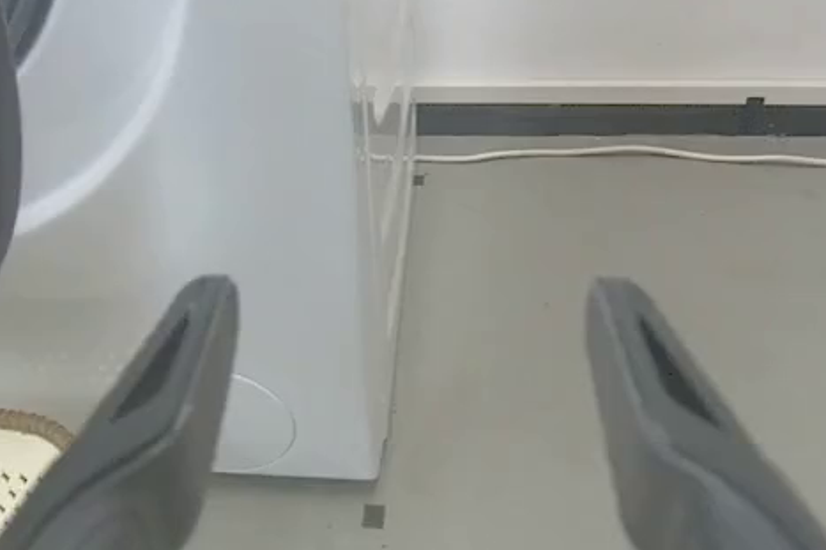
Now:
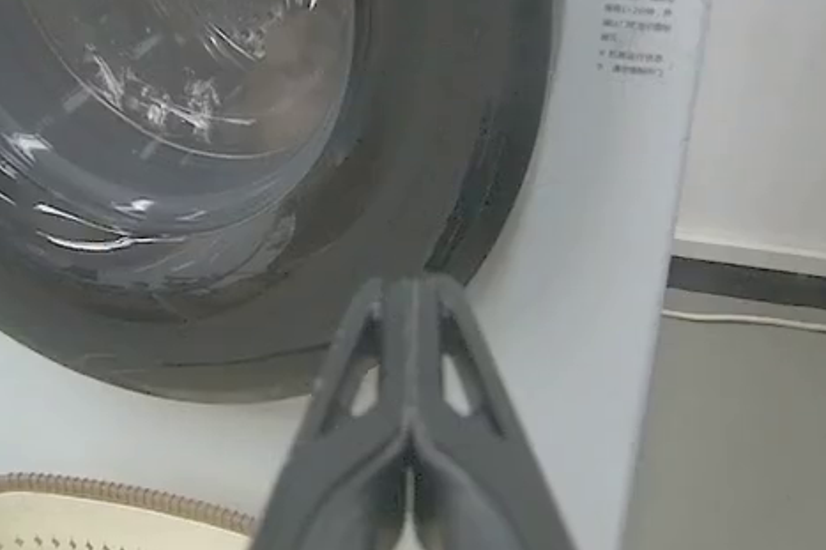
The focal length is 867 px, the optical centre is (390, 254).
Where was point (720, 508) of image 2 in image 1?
[488, 328]
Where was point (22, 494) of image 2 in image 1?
out of view
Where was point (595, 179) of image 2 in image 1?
[258, 6]
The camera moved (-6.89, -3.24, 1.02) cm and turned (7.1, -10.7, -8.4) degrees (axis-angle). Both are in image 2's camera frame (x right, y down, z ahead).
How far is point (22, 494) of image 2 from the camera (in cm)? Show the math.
Match in image 1: out of view, so can't triangulate
Depth ≈ 58.7 cm
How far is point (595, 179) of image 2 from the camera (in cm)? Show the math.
Match in image 1: (258, 6)
Lens distortion: small
Corrected for the turn = (258, 6) rotated by (-7.1, 10.7, 8.4) degrees = (450, 116)
Parallax in x = 450 − 595 = -145 px
Pixels from centre = 450 − 390 = 60 px
Depth = (focal length × move right − pixels from centre × move ahead) ÷ parallax = (867 × (-6.89) − 60 × 1.02) ÷ (-145) = (-5973.63 − 61.2) ÷ (-145) = -6034.83 ÷ (-145) = 41.6 cm
